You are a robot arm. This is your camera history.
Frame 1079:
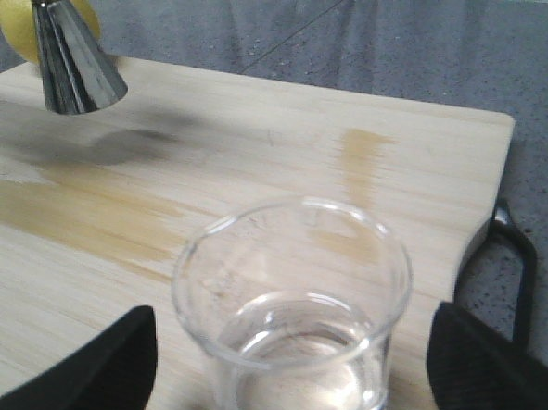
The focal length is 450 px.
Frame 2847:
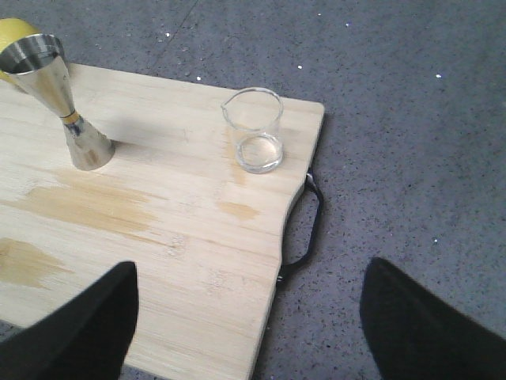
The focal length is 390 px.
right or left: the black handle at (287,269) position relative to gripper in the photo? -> right
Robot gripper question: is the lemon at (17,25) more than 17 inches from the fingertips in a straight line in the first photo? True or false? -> False
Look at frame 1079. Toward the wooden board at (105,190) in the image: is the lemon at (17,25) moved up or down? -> down
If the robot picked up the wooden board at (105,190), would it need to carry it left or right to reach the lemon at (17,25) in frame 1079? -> left
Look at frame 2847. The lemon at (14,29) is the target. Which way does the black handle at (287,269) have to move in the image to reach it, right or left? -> left
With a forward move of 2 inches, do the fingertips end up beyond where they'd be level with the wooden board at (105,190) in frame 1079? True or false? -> False
